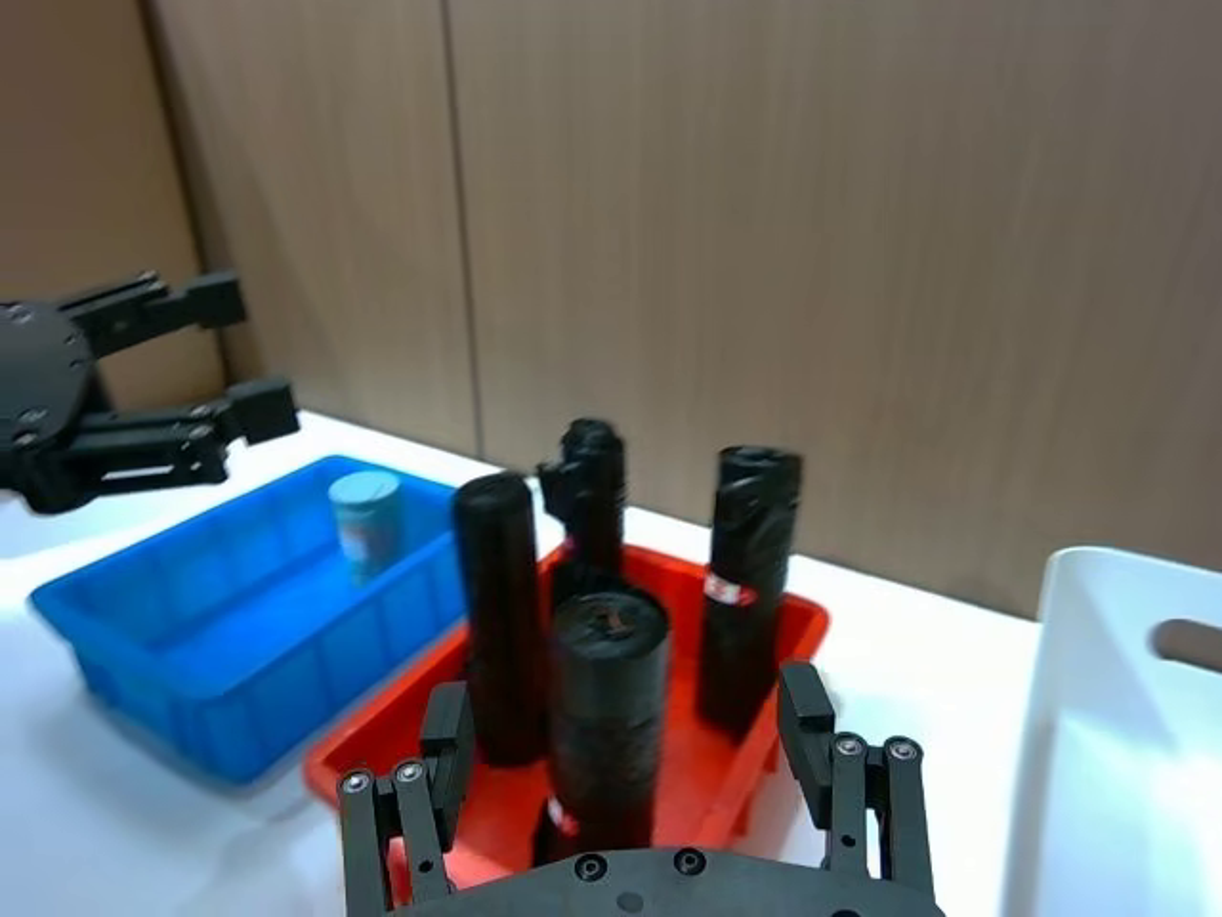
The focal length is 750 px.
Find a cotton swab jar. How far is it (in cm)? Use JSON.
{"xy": [361, 520], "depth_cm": 52.4}
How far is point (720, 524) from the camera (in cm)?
39.7
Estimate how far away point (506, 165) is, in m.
0.623
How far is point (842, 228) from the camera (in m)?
0.505
